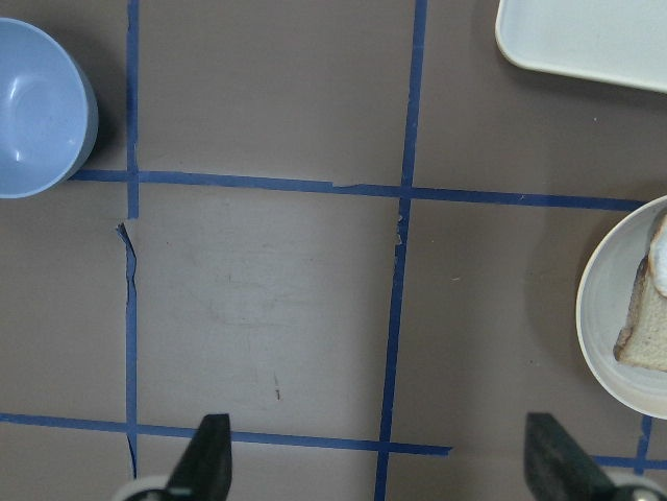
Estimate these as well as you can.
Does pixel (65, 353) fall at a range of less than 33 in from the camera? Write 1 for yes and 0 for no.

1

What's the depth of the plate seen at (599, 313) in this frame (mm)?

It's 424 mm away.

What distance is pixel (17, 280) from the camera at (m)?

It's about 0.442 m away.

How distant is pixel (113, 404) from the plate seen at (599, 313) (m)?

Roughly 0.453 m.

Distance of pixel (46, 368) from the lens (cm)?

Around 45.4 cm.

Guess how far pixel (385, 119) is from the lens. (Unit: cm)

About 41.3 cm.

